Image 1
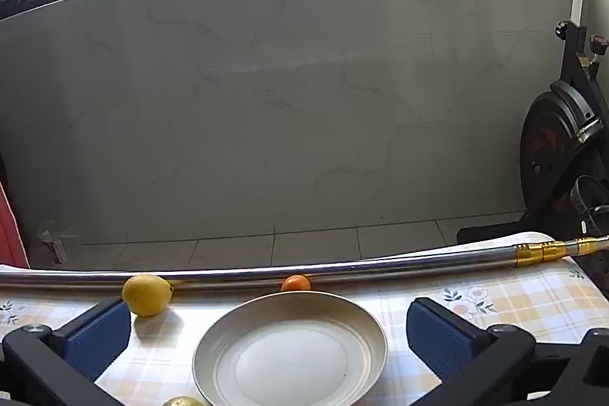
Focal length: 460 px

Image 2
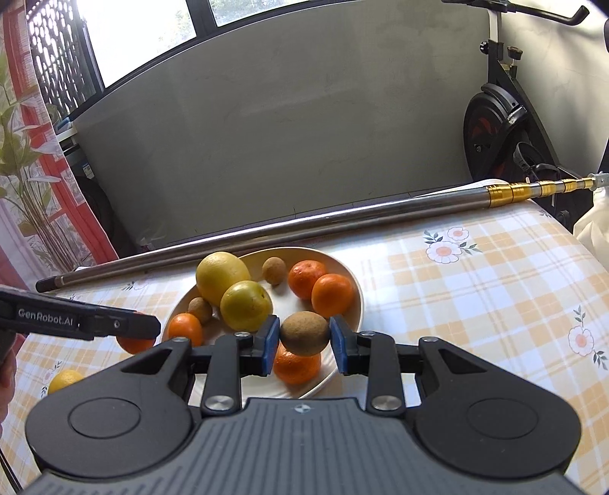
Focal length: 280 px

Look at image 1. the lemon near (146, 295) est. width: 64 mm.
